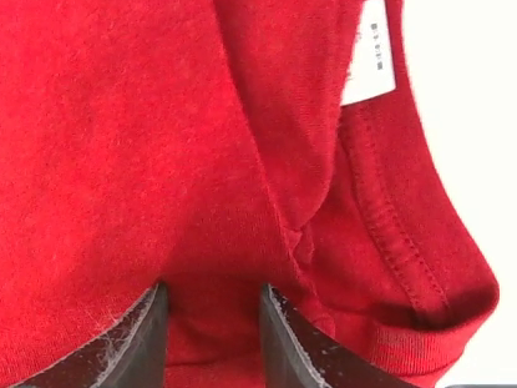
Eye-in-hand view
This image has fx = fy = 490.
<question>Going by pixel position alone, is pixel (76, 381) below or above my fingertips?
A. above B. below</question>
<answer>B.</answer>
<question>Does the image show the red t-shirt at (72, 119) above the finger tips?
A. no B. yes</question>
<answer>B.</answer>
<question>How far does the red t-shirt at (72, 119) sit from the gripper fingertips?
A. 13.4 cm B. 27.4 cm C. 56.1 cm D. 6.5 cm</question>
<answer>D.</answer>
